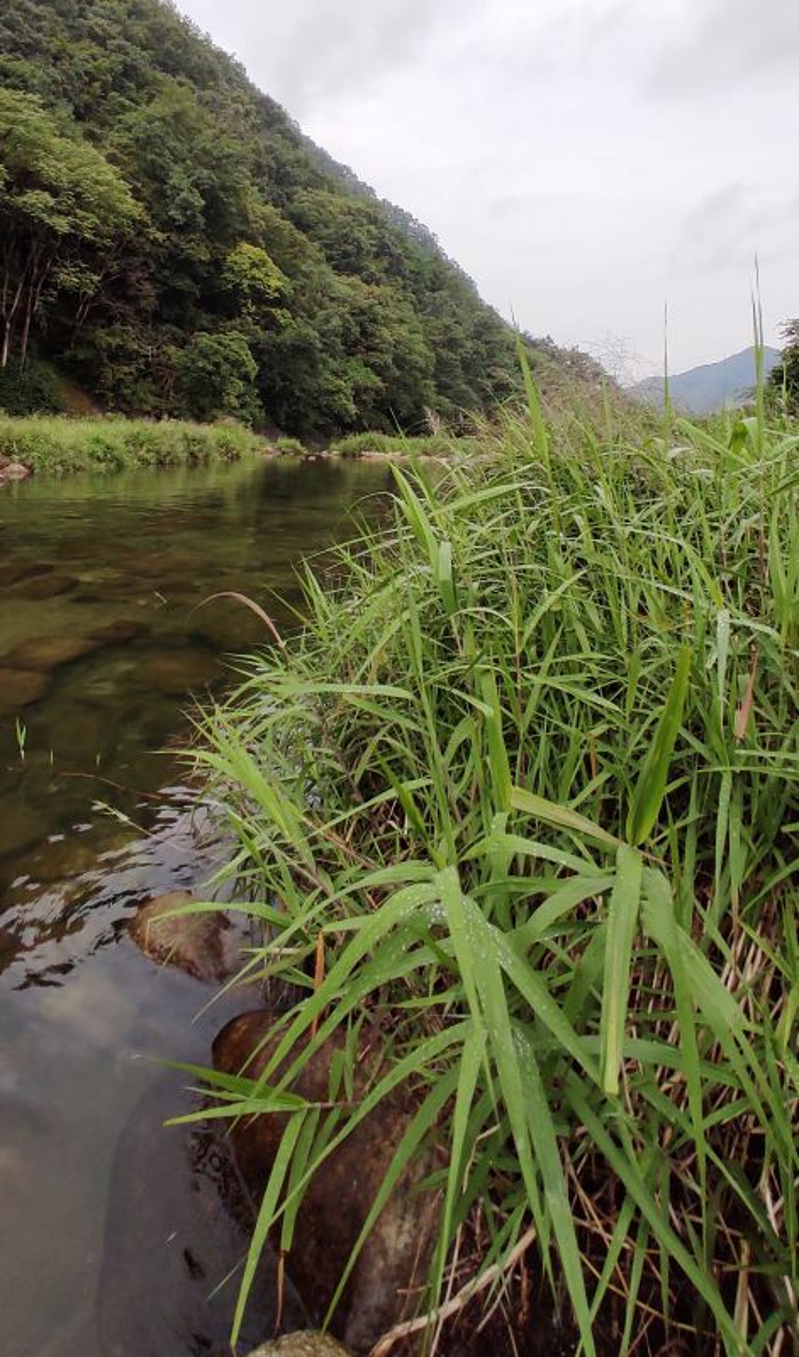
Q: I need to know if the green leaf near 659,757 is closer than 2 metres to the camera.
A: Yes.
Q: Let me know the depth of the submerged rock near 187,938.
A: 1.64 metres.
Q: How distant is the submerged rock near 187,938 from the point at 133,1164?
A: 0.44 metres.
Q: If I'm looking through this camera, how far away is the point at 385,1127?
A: 1.14 metres.
